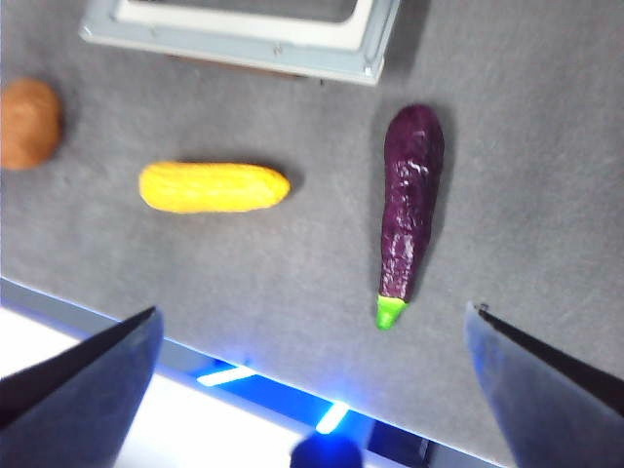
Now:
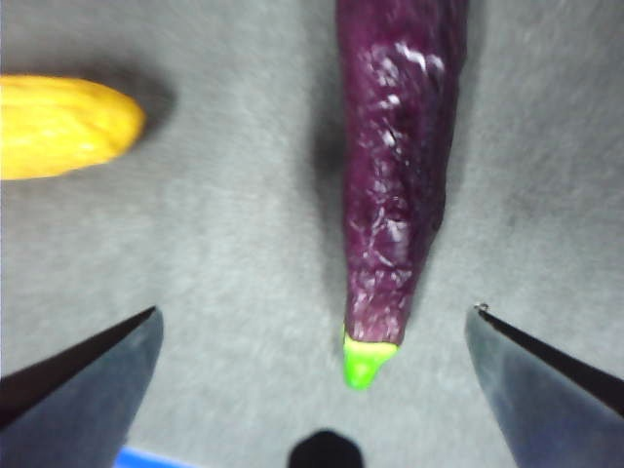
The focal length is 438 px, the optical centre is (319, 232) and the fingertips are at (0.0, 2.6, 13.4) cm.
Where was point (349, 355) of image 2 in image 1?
[380, 305]
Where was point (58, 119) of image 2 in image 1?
[257, 184]
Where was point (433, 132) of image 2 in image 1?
[423, 197]
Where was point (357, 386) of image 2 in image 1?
[383, 327]
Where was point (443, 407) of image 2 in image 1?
[429, 347]
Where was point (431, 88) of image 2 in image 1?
[422, 179]
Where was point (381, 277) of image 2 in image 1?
[398, 262]
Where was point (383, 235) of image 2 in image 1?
[399, 241]
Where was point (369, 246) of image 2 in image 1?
[392, 246]
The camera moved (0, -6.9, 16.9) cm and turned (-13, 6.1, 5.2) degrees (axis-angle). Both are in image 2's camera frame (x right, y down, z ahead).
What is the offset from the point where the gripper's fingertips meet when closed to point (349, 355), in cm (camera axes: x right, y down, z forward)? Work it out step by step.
Same point in image 1: (380, 305)
Lens distortion: small
Without the rotation = (380, 305) rotated by (13, -6.1, -5.2) degrees = (334, 201)
Shift in y = 201 - 355 = -154 px
Pixels from centre = 201 - 232 = -31 px
Depth = (focal length * move down - pixels from centre * move ahead) / shift = (438 * (-6.9) - (-31) * 16.9) / (-154) = (-3022.2 - (-523.9)) / (-154) = -2498.3 / (-154) = 16.2 cm
Right of the camera = (x - centre x) * depth / focal length = (349 - 319) * 16.2 / 438 = 1.1 cm
Down from the camera = (y - centre y) * depth / focal length = (355 - 232) * 16.2 / 438 = 4.5 cm
Offset = (right, down, depth) - fingertips = (1.1, 4.5, 16.2) - (0.0, 2.6, 13.4) = (1.1, 1.9, 2.8) cm
Is that point where the fingertips would close? no
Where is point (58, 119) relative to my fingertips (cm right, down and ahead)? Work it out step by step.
Same point in image 1: (257, 184)
Lens distortion: small
Without the rotation = (257, 184) rotated by (13, -6.1, -5.2) degrees = (195, 85)
Shift in x = 195 - 58 = 137 px
Pixels from centre = 195 - 319 = -124 px
Depth = (focal length * move right - pixels from centre * move ahead) / shift = (438 * 0 - (-124) * 16.9) / 137 = (0 - (-2095.6)) / 137 = 2095.6 / 137 = 15.3 cm
Right of the camera = (x - centre x) * depth / focal length = (58 - 319) * 15.3 / 438 = -9.1 cm
Down from the camera = (y - centre y) * depth / focal length = (119 - 232) * 15.3 / 438 = -3.9 cm
Offset = (right, down, depth) - fingertips = (-9.1, -3.9, 15.3) - (0.0, 2.6, 13.4) = (-9.1, -6.5, 1.9) cm
Is that point where the fingertips would close? no
